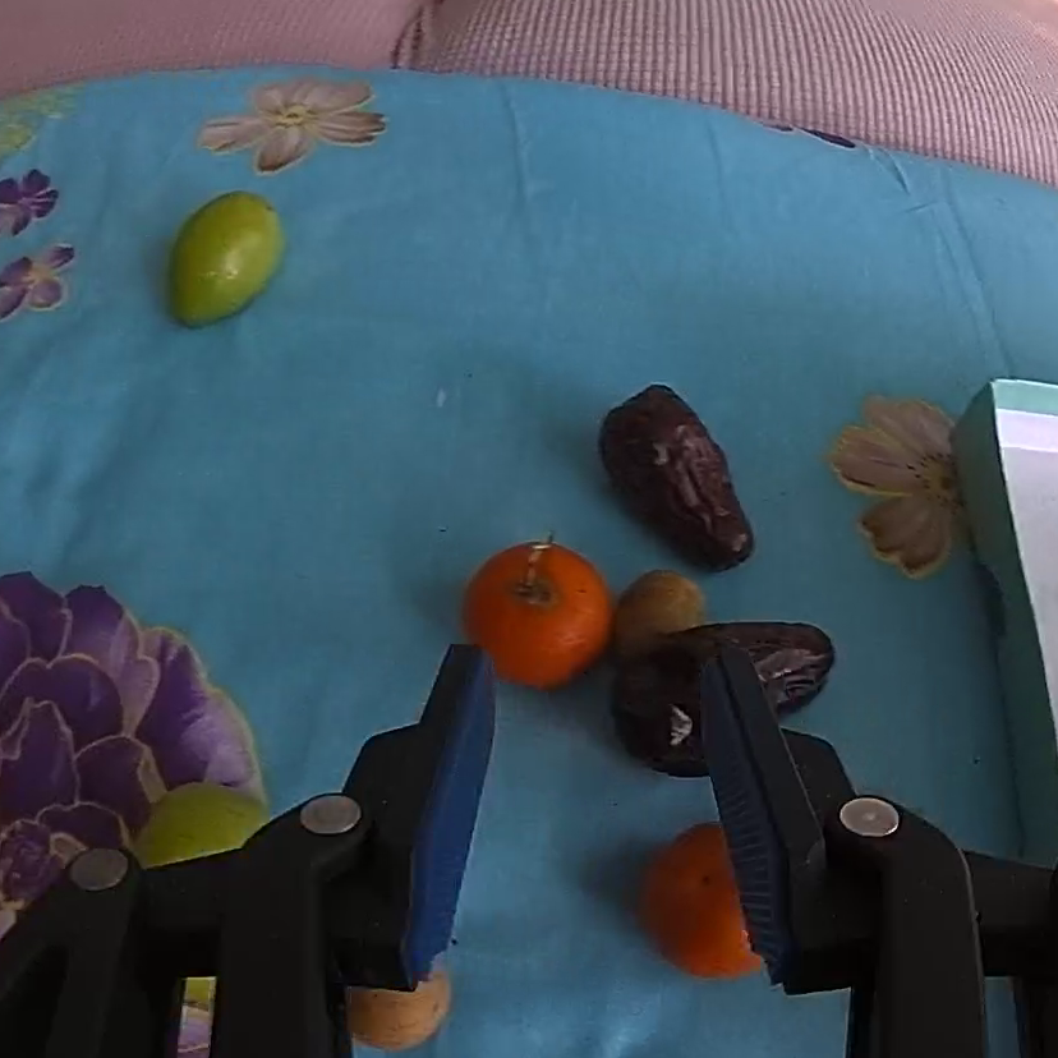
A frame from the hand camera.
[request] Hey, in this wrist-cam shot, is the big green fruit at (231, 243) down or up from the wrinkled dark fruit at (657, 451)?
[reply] up
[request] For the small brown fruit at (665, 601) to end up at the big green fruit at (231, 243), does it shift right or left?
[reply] left
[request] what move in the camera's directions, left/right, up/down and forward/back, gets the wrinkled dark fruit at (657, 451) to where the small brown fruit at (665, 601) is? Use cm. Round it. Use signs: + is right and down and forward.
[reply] +0, +4, -2
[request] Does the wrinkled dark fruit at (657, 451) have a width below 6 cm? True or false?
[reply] true
